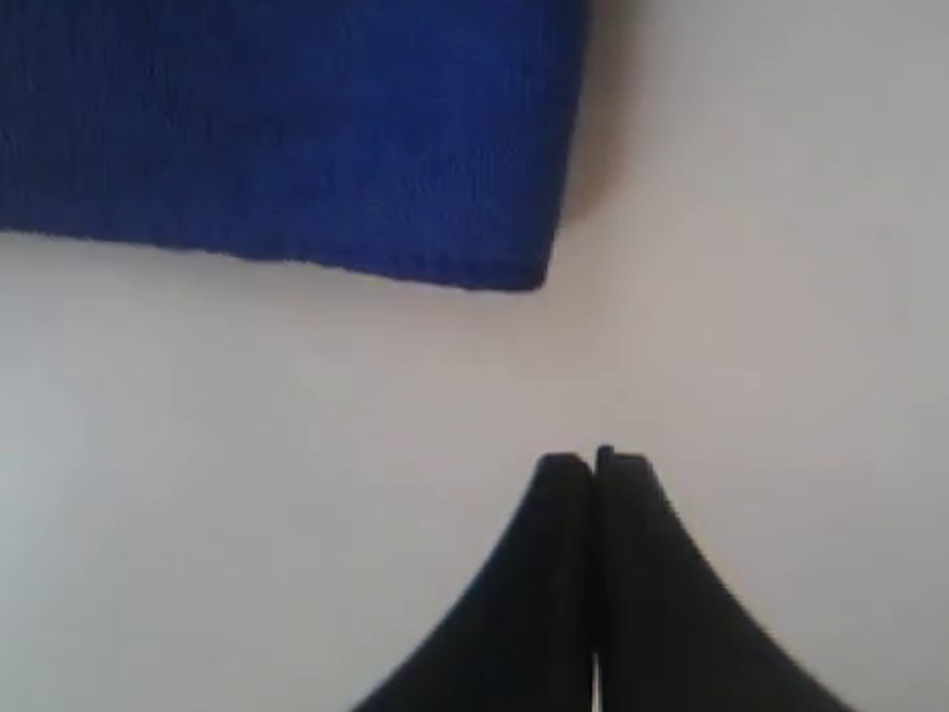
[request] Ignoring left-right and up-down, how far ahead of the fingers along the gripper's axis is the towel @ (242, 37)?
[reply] 85 mm.
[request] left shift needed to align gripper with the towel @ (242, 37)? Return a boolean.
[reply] True
